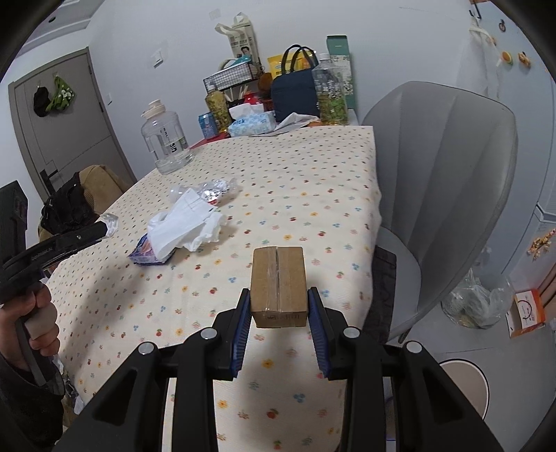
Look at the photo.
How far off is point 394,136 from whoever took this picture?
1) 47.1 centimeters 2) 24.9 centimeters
1
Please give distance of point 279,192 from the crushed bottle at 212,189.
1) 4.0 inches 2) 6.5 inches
1
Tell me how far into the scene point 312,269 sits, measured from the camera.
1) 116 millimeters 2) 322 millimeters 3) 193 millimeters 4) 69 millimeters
3
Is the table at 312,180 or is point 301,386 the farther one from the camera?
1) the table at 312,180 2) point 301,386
1
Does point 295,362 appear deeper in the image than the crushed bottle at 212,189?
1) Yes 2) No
2
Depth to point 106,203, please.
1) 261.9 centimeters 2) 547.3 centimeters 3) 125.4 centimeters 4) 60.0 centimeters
4
